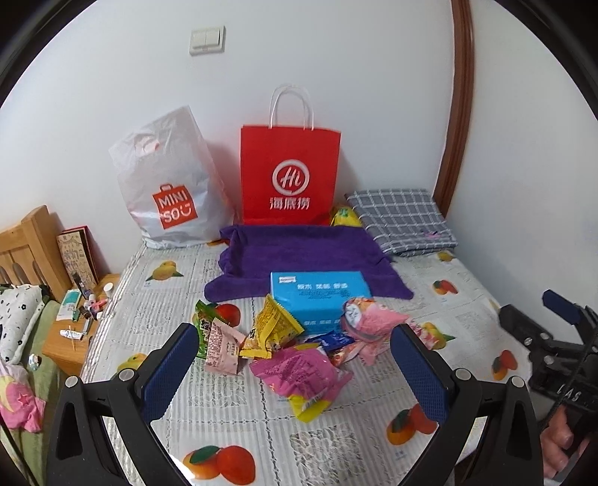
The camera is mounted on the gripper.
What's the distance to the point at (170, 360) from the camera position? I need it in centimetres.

About 7.5 centimetres

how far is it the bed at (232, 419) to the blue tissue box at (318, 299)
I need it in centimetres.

About 20.3 centimetres

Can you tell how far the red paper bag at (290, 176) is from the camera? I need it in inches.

About 19.8 inches

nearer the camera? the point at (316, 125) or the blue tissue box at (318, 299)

The blue tissue box at (318, 299)

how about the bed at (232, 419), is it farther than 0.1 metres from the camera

Yes

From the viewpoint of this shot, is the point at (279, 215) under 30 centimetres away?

No

